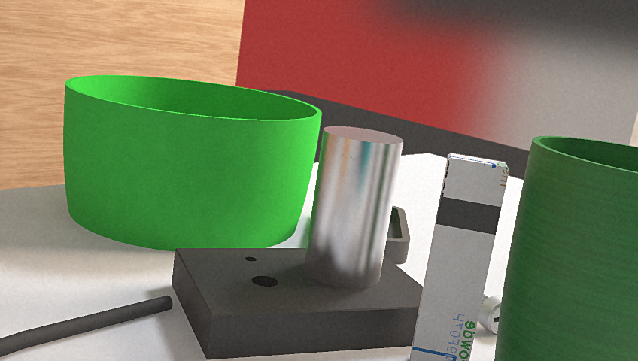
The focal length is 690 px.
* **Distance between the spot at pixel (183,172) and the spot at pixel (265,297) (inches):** 3.5
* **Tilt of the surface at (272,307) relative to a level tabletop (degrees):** 0
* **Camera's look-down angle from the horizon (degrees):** 13
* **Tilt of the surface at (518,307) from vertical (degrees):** 3
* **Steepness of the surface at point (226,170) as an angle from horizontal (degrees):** 88
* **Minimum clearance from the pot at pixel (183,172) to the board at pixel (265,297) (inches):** 1.3
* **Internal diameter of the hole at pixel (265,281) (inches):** 0.4
